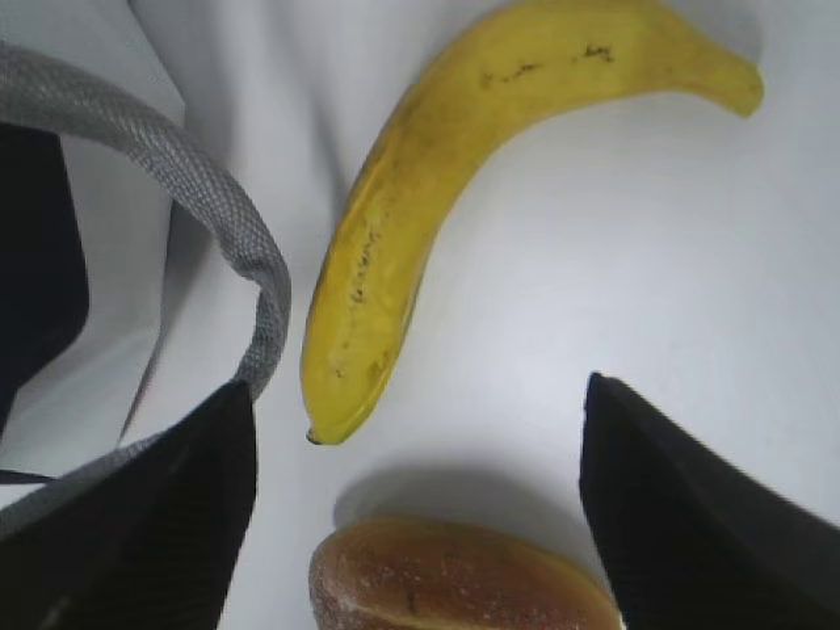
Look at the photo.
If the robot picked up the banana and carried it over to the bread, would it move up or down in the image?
down
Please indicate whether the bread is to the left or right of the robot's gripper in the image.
right
